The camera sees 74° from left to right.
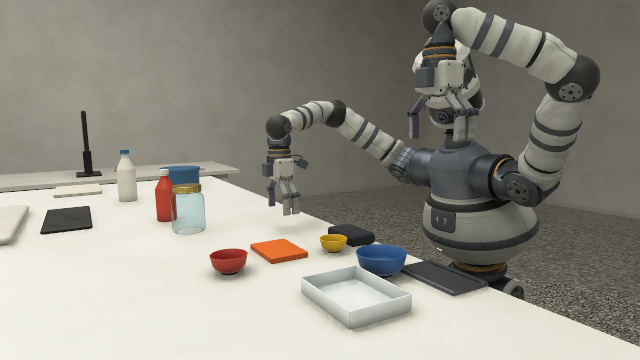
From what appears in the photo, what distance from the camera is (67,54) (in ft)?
16.146

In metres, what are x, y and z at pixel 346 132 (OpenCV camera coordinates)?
(0.084, -0.151, 1.352)

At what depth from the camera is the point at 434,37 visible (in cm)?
78.3

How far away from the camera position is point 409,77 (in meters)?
7.426

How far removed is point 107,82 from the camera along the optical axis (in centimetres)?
515.5

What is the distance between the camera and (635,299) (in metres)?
2.789

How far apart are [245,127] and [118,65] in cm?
177.0

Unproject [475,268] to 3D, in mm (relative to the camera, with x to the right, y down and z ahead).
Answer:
(451, 257, 1237)

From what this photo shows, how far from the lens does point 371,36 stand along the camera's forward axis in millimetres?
6941

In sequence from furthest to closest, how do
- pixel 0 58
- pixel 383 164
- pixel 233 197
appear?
pixel 0 58
pixel 233 197
pixel 383 164

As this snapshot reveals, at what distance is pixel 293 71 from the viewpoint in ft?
20.788

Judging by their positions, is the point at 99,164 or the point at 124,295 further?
the point at 99,164

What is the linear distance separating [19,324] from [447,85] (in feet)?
2.659

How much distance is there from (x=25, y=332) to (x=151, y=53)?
533.2 cm

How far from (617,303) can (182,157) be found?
4893 millimetres

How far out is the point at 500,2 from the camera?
243.66 inches

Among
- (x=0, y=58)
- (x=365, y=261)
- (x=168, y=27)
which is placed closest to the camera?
(x=365, y=261)

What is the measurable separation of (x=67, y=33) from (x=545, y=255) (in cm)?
551.8

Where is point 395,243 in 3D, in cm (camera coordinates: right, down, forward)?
(72.8, 61.3, 411.4)

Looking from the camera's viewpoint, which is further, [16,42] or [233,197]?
[16,42]

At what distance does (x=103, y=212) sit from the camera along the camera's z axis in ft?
4.801

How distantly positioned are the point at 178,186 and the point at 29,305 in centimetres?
49.0
